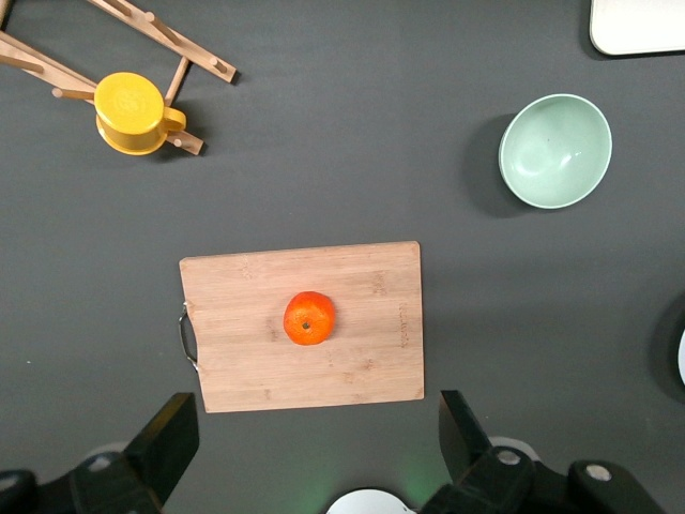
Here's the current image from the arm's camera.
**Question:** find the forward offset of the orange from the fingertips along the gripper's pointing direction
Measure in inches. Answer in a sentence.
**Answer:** The axial distance from the jaws to the orange is 14.3 inches.

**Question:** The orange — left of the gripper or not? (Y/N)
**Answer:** Y.

